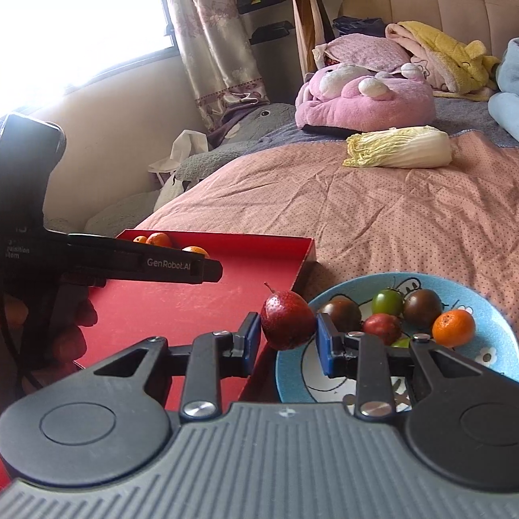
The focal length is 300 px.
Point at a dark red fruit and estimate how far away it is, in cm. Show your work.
Location: (288, 319)
Edges: (283, 349), (292, 291)
Apparent size = sqrt((292 - 283)^2 + (349 - 291)^2) = 59 px
Physical size ≈ 2.8 cm
Distance from the camera = focal length * physical size / apparent size = 300 * 2.8 / 59 = 14.2 cm
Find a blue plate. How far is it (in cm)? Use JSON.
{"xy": [301, 381], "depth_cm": 22.5}
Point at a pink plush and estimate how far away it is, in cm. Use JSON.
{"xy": [343, 96], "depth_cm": 64.8}
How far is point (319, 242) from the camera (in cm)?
38.8
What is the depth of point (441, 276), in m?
0.288
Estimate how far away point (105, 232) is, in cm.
102.1
